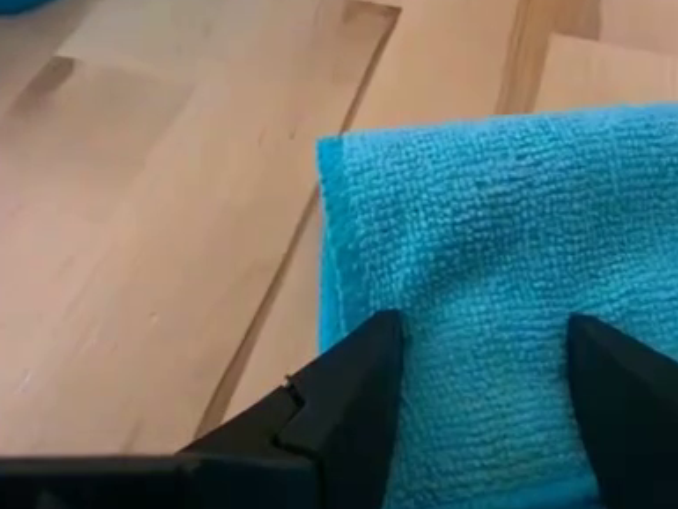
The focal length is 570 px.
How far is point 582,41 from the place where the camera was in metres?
0.140

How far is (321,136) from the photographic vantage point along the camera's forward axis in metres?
0.137

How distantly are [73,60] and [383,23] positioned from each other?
0.080 metres

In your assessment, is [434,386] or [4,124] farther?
[4,124]

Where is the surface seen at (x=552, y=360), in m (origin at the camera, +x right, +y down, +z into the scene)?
(0.042, 0.021, 0.108)

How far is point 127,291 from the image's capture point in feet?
0.409

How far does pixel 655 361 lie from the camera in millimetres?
77

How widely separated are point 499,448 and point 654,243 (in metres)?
0.056

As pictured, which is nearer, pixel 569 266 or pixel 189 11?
pixel 569 266

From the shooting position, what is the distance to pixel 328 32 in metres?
0.152

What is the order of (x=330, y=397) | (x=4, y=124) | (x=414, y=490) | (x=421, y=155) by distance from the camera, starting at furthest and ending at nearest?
1. (x=4, y=124)
2. (x=421, y=155)
3. (x=414, y=490)
4. (x=330, y=397)

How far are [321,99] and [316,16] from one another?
0.097 feet

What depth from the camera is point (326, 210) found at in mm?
121

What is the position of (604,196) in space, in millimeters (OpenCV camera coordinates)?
(54, -12, 109)

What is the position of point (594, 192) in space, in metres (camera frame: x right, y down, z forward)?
(0.052, -0.013, 0.109)

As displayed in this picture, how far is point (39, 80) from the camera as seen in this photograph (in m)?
0.156

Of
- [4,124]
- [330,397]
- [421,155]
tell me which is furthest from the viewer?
[4,124]

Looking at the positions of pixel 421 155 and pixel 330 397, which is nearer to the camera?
pixel 330 397

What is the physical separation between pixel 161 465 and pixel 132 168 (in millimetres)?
113

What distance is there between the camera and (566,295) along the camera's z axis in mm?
113

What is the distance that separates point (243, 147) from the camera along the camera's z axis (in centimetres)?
13.8

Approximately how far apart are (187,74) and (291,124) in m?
0.032

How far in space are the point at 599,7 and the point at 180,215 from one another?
0.397 ft
